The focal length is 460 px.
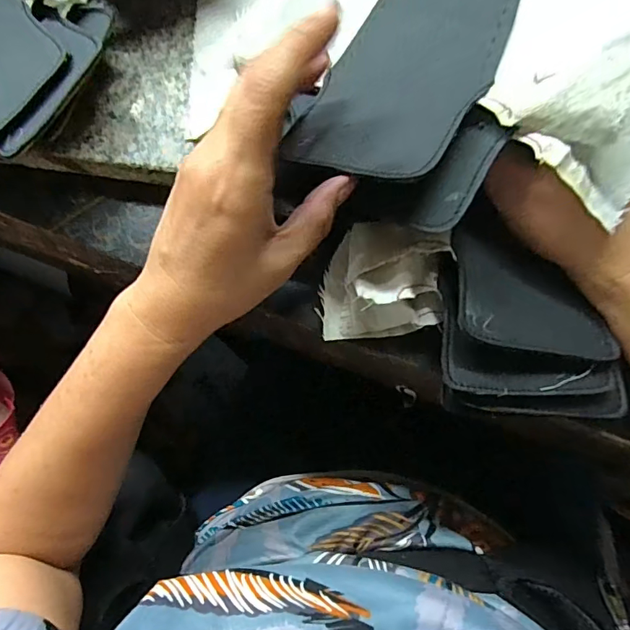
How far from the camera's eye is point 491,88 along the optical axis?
0.838 ft

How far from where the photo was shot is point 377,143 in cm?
25.5

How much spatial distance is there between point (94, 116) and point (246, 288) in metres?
0.17

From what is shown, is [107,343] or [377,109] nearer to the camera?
[107,343]

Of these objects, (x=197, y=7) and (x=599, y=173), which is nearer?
(x=599, y=173)

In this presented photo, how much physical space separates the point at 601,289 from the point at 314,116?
0.568 feet

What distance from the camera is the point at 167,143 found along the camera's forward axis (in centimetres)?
29.5

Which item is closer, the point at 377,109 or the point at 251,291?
the point at 251,291

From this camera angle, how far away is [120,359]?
231mm

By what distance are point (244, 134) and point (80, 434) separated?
0.17m

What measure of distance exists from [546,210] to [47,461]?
290mm

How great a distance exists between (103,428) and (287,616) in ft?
0.46

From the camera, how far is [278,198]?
10.94 inches

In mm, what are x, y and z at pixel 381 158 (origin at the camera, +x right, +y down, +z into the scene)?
(27, -70, 247)

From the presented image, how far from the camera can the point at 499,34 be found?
26.7 centimetres

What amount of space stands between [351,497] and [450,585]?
92 millimetres

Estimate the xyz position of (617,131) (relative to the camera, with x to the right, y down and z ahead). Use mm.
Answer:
(120, -70, 236)

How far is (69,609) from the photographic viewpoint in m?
0.22

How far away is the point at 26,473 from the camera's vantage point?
22.7cm

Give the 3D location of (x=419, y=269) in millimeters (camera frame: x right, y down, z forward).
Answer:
(52, -20, 271)

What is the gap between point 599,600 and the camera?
1.032 feet
